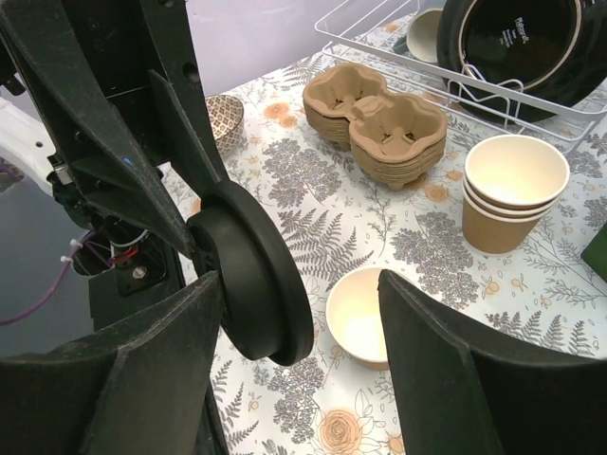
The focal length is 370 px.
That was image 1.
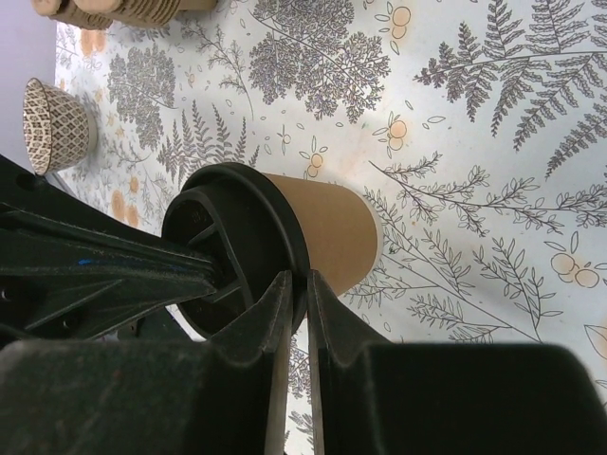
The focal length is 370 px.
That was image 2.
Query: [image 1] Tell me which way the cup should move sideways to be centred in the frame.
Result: left
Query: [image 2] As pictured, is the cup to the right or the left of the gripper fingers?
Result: left
